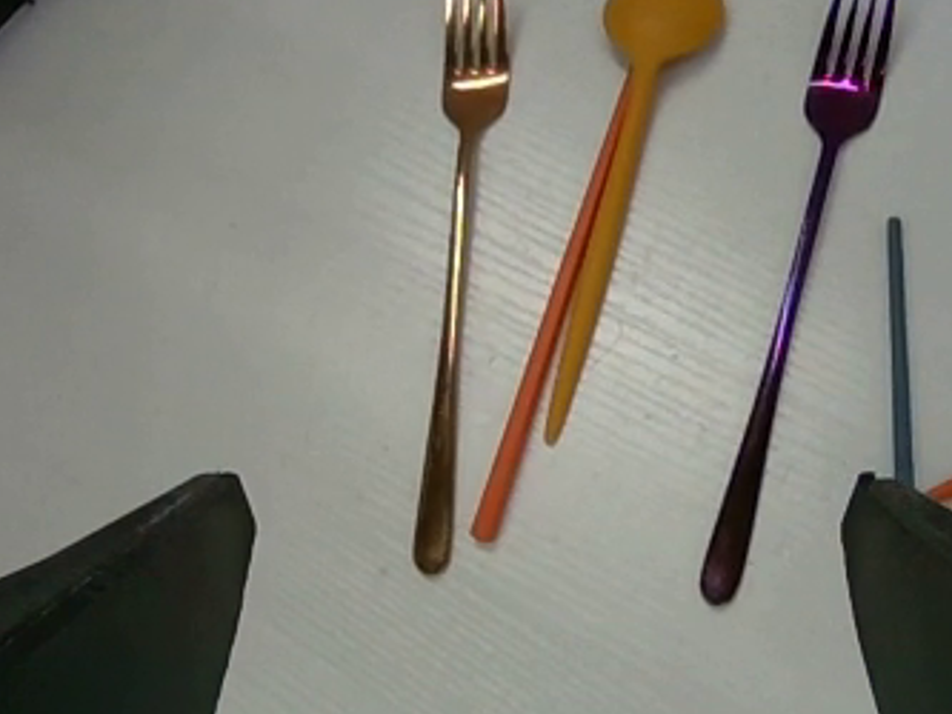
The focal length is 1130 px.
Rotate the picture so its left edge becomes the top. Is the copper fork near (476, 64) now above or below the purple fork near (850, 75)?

above

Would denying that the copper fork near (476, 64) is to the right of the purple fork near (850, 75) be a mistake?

no

